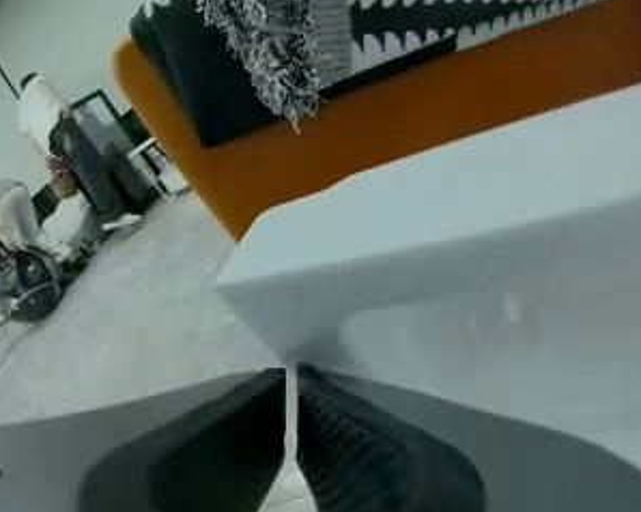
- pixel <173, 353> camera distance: 0.79 m
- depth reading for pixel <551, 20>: 0.24 m
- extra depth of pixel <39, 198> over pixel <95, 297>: 0.85 m
